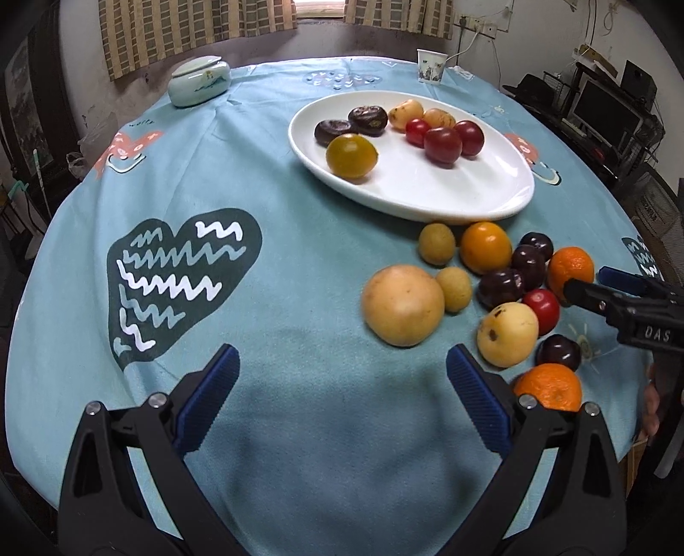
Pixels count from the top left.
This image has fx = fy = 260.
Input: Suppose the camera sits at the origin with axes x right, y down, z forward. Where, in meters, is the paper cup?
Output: (0.196, -0.450, 0.420)
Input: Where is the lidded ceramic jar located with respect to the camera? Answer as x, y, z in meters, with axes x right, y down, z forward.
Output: (-0.264, -0.350, 0.338)
